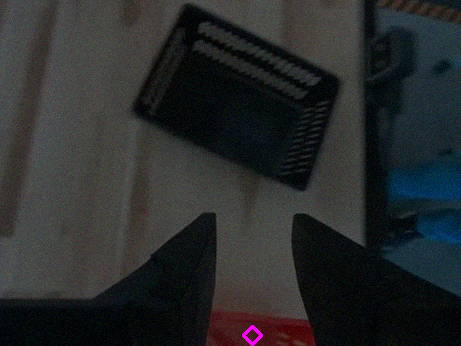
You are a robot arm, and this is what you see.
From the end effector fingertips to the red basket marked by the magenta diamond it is 233 mm.
